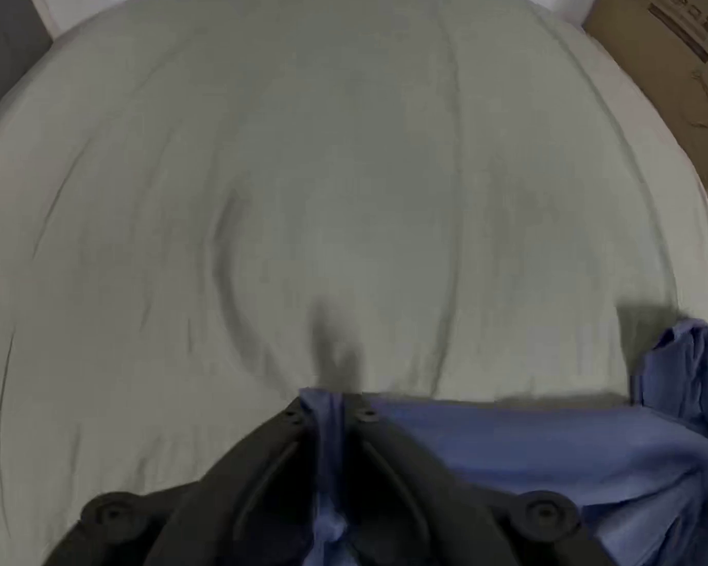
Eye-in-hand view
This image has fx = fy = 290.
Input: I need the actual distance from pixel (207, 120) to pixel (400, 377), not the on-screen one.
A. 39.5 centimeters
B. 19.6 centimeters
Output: B. 19.6 centimeters
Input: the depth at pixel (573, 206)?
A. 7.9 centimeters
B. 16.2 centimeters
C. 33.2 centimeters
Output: B. 16.2 centimeters
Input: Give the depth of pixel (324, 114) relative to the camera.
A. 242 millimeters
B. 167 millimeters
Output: B. 167 millimeters
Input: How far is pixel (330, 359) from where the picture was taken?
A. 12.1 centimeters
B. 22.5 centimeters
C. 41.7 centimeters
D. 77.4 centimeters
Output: A. 12.1 centimeters
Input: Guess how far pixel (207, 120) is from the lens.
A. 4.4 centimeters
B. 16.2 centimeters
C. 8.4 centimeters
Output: B. 16.2 centimeters
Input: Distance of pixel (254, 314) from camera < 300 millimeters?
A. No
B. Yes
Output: B. Yes
